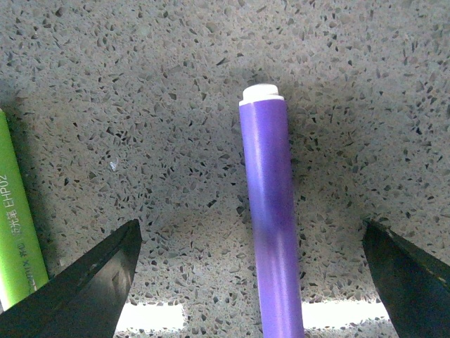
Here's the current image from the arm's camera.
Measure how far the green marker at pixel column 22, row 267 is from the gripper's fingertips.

85 mm

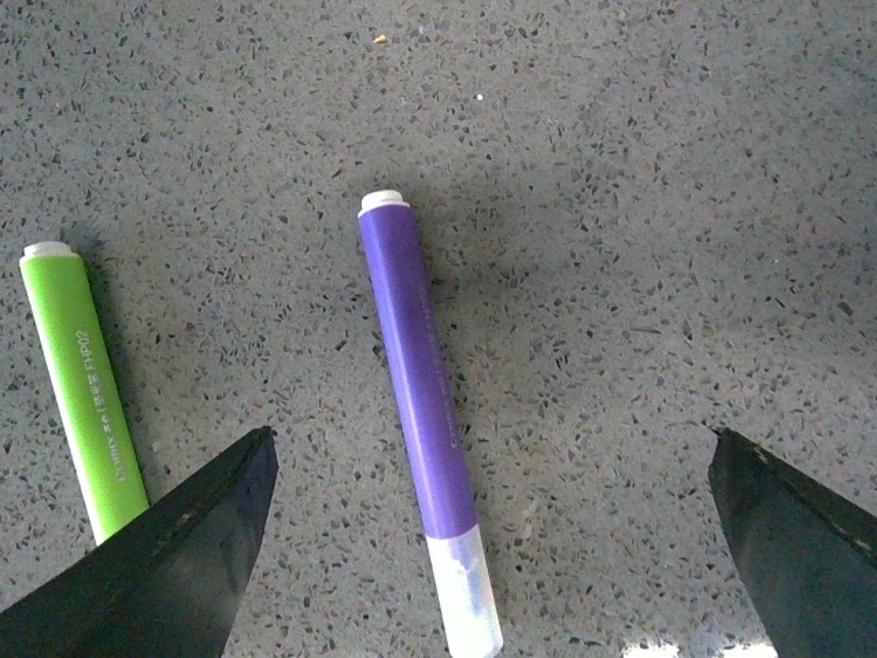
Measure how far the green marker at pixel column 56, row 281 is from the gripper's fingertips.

139 mm

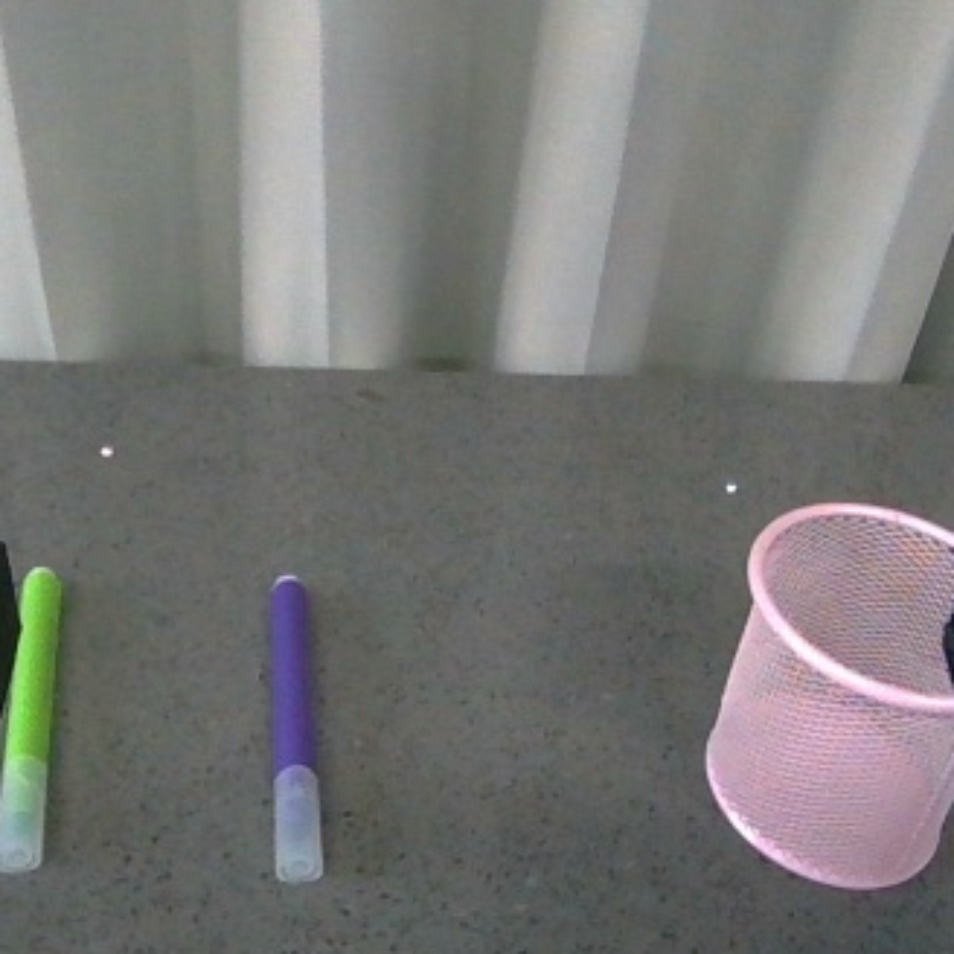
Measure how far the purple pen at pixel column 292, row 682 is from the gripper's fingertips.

360 mm

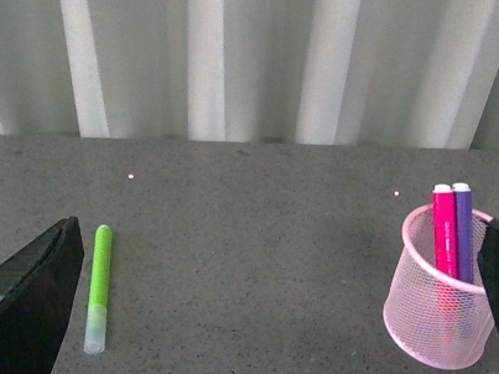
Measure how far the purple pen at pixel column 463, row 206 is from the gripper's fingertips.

289 mm

